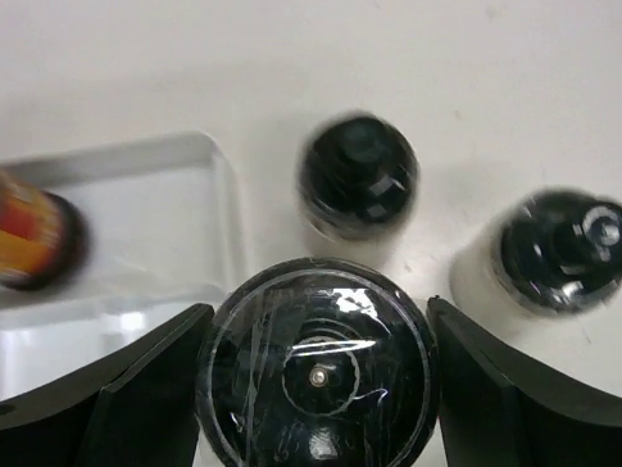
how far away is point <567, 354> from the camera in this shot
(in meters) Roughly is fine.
0.31
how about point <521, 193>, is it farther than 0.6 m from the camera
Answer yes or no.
no
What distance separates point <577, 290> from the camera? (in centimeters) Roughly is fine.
21
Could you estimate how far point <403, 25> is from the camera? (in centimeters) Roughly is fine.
38
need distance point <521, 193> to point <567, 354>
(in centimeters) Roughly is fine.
11
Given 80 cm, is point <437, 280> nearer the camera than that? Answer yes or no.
yes
